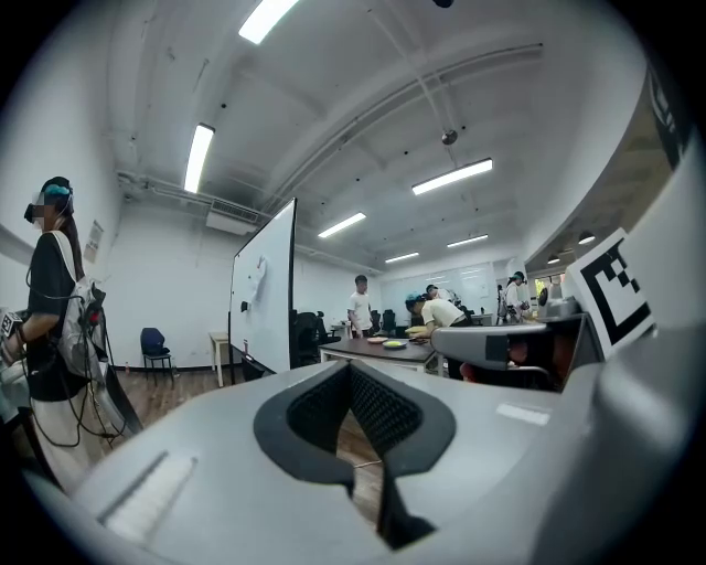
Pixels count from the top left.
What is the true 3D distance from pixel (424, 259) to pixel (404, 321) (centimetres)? Approximately 240.1 cm.
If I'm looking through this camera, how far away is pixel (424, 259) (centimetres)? Approximately 582.7 cm.
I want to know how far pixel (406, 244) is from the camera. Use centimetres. Approximately 606.1 cm.
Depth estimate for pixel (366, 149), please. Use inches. Approximately 87.4 in.
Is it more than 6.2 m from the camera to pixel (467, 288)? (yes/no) No.
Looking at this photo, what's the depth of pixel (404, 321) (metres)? Approximately 5.875 m.
